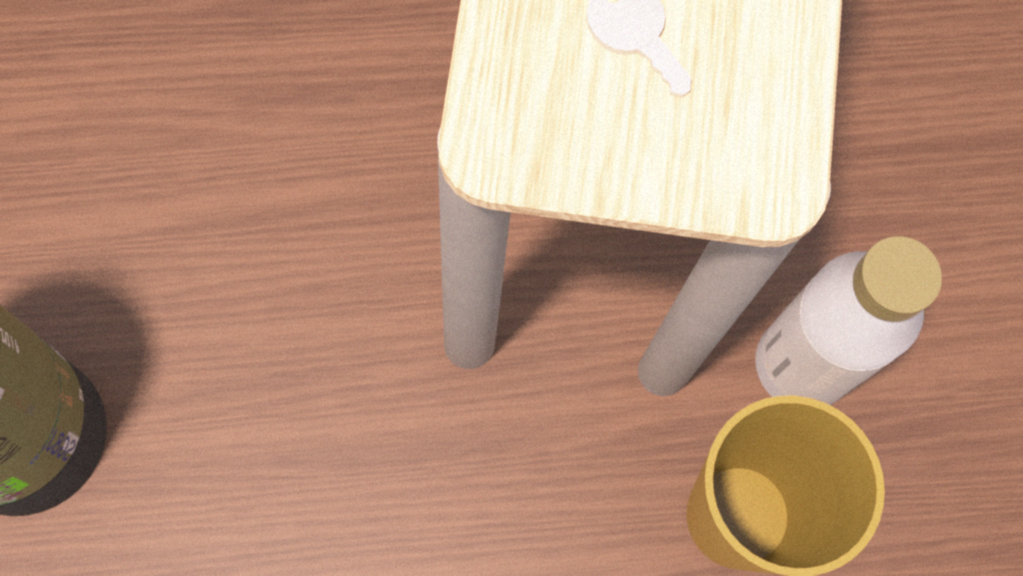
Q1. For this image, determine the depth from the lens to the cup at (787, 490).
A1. Its depth is about 60.4 centimetres.

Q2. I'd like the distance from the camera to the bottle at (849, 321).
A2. Depth: 51.8 centimetres.

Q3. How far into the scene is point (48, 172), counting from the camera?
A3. The depth is 64.7 centimetres.

